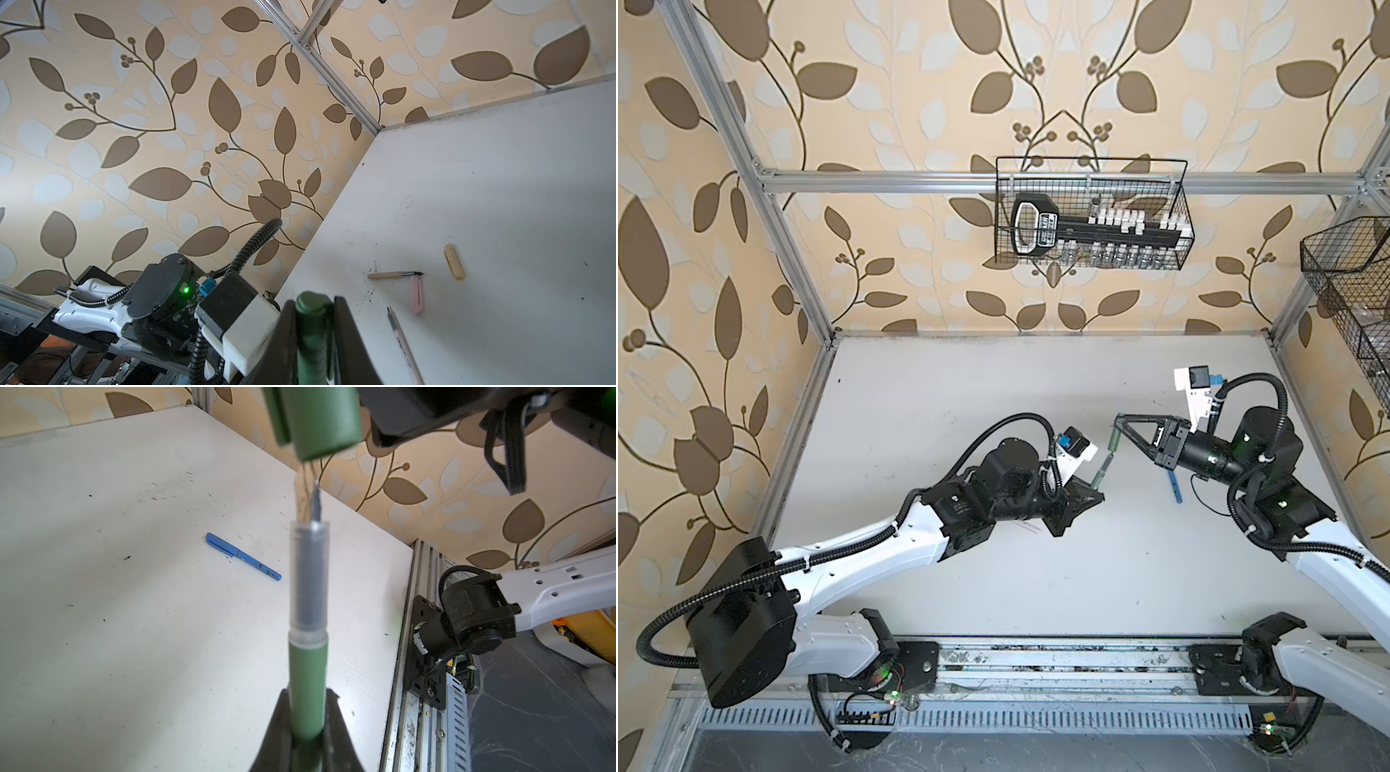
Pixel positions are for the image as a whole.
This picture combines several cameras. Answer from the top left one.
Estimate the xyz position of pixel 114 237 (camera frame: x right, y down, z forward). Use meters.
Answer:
(-0.547, 0.119, 0.639)

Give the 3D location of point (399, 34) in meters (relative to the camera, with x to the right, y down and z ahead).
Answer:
(0.224, -0.363, 0.519)

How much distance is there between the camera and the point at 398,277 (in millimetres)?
424

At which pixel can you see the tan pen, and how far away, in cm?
(393, 274), 42.8 cm

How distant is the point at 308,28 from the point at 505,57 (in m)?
0.512

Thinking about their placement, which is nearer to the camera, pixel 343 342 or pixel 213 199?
pixel 343 342

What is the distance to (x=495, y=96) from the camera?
0.493 meters

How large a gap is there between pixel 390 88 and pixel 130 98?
76.0 centimetres

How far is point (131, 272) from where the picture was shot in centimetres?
66.4

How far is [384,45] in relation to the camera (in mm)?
571

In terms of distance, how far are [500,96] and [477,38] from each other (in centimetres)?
14.6

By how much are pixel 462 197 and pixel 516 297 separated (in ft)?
0.601

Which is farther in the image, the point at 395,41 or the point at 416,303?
the point at 395,41

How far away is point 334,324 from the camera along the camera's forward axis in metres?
0.074

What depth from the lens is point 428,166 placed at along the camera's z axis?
53.2cm

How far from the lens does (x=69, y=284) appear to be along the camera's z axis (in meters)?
0.616

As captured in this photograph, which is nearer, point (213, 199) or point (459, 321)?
point (459, 321)

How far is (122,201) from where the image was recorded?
63.7 centimetres
